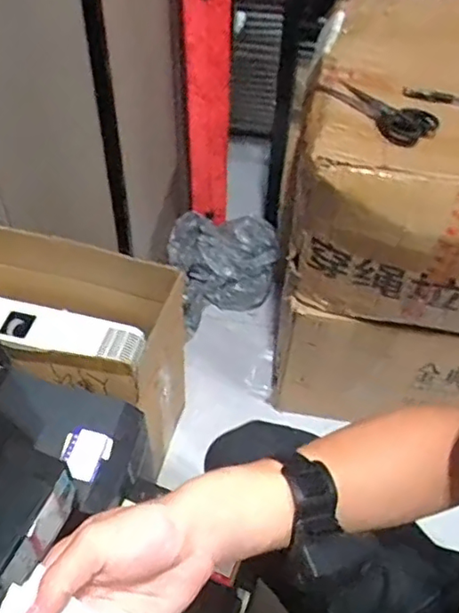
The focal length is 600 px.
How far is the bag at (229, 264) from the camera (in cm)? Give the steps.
Opposite edges: (192, 210), (192, 333)
True size ≈ 27.6 cm
Size in the image = 333 - 210 = 123 px
Depth = focal length × true size / size in the image = 600 × 27.6 / 123 = 134.6 cm
